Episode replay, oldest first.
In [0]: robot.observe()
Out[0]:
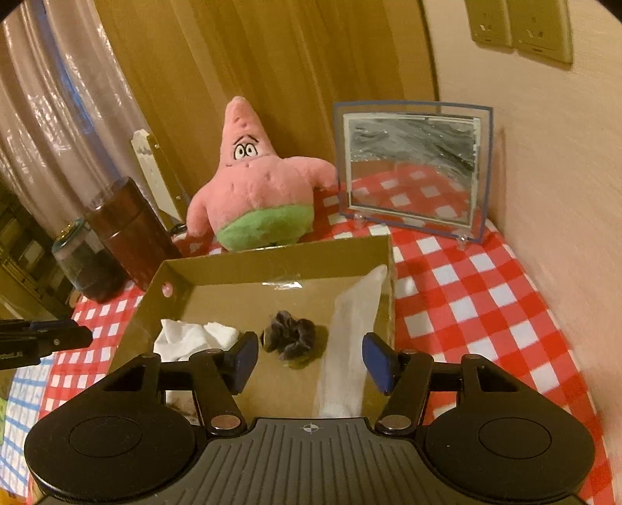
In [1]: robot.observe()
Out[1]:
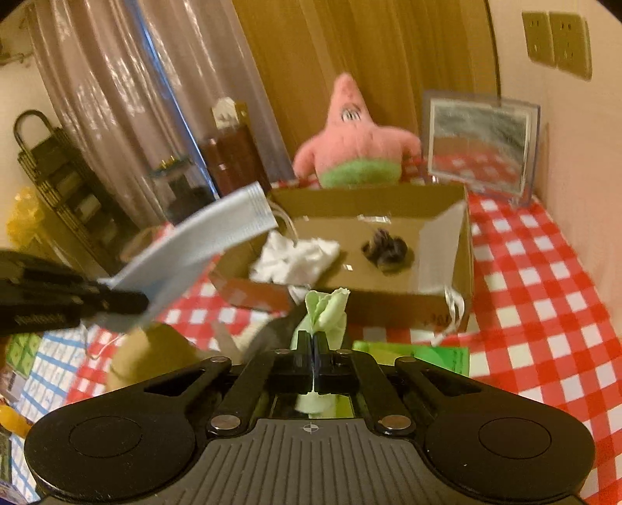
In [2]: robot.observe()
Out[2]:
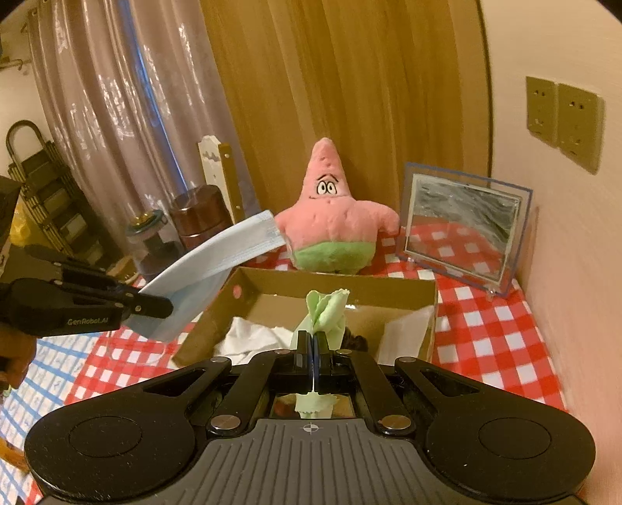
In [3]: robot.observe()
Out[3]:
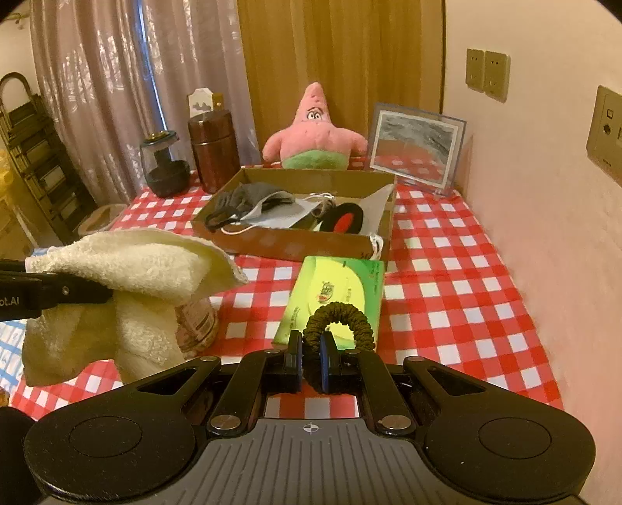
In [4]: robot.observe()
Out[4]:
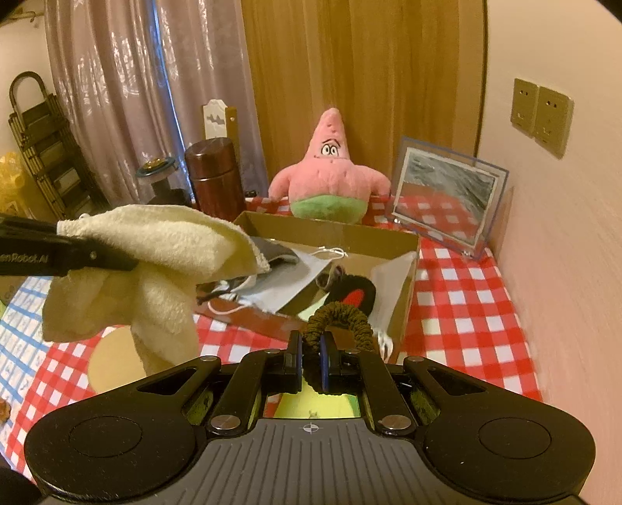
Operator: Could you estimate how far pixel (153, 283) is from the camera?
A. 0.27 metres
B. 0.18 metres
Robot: B
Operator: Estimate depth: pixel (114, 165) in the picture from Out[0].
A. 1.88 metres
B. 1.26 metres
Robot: B
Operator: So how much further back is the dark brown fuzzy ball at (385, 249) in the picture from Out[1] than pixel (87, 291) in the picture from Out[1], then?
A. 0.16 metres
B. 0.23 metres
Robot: B
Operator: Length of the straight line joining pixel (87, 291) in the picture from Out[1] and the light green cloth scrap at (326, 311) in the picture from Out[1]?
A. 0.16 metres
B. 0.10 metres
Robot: A
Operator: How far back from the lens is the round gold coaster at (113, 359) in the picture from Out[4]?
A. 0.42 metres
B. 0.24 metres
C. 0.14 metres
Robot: B
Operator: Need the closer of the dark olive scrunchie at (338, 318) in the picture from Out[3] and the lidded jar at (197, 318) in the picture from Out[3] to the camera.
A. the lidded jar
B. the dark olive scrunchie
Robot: B
